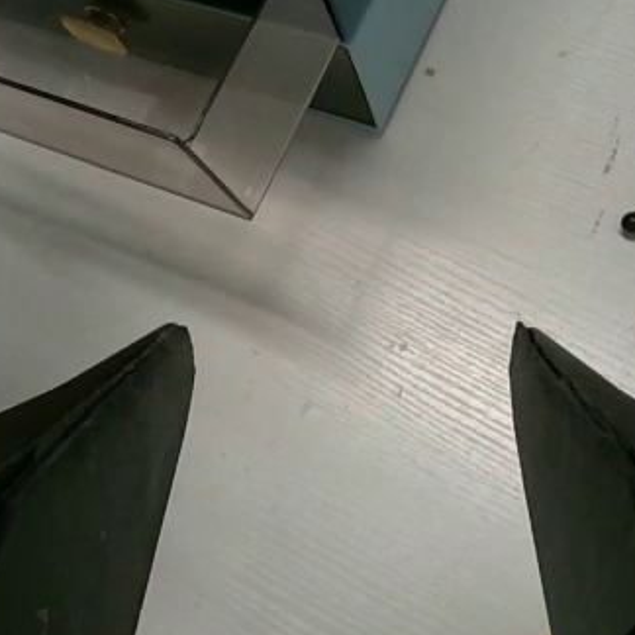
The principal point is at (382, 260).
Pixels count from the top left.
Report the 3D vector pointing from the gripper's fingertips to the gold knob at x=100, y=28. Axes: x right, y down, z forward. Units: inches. (-5.8, -5.7, 10.6)
